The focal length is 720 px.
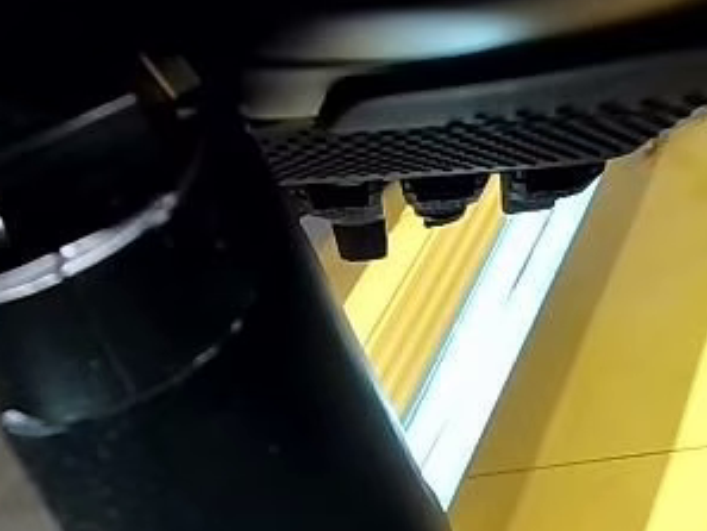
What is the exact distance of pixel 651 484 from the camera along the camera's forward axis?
691 millimetres

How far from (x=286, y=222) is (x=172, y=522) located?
0.031 m

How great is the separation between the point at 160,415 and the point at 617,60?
50 mm

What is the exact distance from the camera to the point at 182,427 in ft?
0.211

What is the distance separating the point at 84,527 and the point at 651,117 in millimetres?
69

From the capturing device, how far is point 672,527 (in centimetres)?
63.4

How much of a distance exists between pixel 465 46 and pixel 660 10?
16mm

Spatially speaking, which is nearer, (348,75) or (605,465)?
(348,75)

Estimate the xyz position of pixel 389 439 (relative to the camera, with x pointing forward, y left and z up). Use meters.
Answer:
(0.076, -0.004, -0.019)

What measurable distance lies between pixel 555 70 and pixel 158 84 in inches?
1.28

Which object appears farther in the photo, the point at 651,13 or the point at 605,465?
the point at 605,465

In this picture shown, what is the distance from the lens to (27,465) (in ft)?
0.217

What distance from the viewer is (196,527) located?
68 mm

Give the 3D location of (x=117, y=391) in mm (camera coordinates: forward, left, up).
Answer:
(62, 21, -11)

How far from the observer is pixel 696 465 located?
66.4 cm

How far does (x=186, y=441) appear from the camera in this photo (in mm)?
65

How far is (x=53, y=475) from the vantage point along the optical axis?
65mm

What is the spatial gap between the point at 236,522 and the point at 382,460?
1.6cm

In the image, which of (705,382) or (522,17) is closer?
(522,17)

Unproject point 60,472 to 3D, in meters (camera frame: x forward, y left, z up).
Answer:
(0.065, 0.027, -0.019)

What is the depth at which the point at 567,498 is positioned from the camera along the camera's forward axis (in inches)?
30.10
